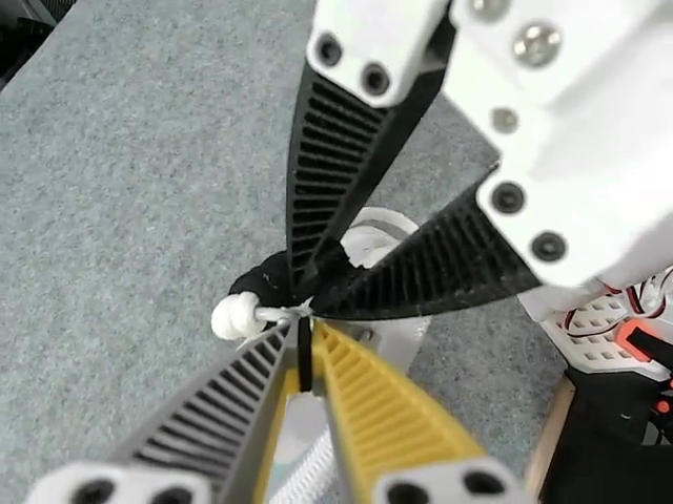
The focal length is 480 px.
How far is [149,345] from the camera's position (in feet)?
1.05

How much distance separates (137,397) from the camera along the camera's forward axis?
0.31 m

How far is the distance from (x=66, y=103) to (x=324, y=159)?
356 mm

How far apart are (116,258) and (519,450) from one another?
28.8cm

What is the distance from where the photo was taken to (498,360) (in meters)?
0.28

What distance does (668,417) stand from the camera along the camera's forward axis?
0.26 m

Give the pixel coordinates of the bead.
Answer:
(233, 315)

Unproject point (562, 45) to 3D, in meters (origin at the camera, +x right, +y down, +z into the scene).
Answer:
(0.033, -0.028, 0.067)

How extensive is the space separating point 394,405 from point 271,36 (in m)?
0.34

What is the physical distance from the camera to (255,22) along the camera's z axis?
1.243 feet

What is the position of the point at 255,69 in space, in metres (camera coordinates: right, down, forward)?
(-0.053, -0.135, 0.367)

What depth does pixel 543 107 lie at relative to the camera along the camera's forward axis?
0.07 meters

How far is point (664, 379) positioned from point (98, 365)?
13.48 inches

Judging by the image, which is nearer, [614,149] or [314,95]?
[614,149]

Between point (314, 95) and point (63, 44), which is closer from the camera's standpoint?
point (314, 95)

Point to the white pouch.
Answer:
(384, 235)

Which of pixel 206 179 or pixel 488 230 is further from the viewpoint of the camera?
pixel 206 179

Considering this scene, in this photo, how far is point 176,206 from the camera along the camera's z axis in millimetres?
346

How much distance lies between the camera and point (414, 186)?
0.32 meters
